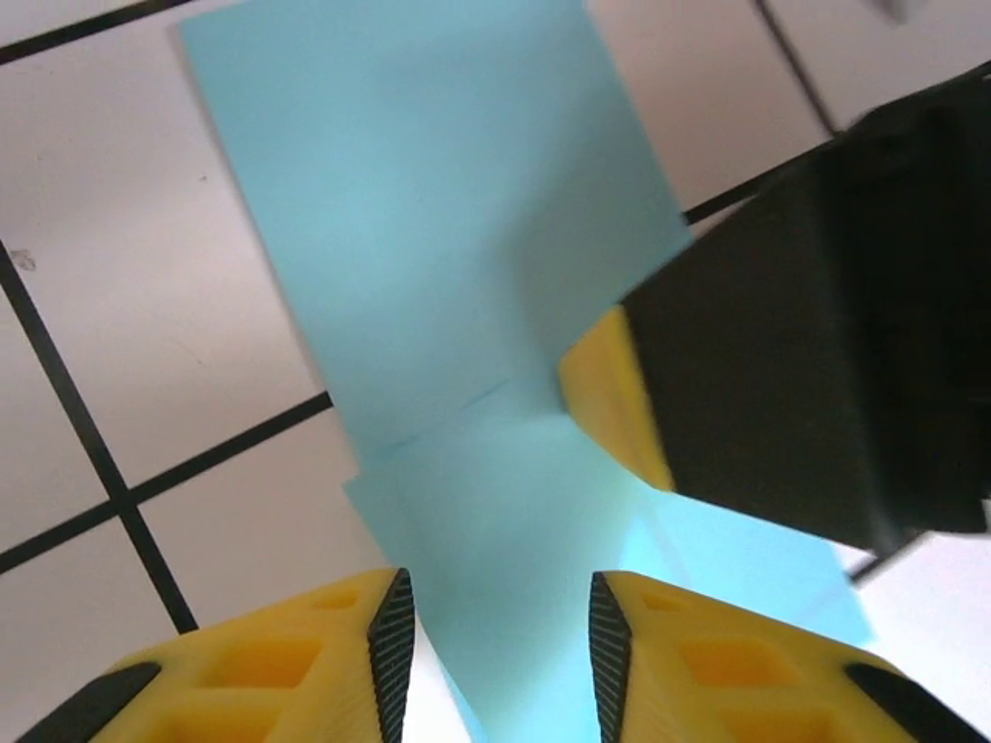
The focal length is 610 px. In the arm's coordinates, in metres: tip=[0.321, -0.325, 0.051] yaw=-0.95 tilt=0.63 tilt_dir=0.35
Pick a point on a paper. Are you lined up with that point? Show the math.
Paper: pixel (434, 263)
Where the gripper would land if it went straight down: (462, 556)
Error right in the picture ≈ -0.008 m
Error up in the picture ≈ 0.067 m
Picture right, in the arm's axes = (cos(yaw), sin(yaw)) = (cos(-0.95), sin(-0.95)) = (0.582, -0.813)
Picture up, in the arm's axes = (-sin(yaw), cos(yaw)) = (0.813, 0.582)
Move = error right × picture right + error up × picture up = -0.008 × (0.582, -0.813) + 0.067 × (0.813, 0.582) = (0.050, 0.045) m
New position = tip + move = (0.321, -0.325) + (0.050, 0.045) = (0.371, -0.280) m
Length of the move = √(0.050² + 0.045²) = 0.067 m
Lined up (within 0.02 m)? 0.067 ≥ 0.02, so no
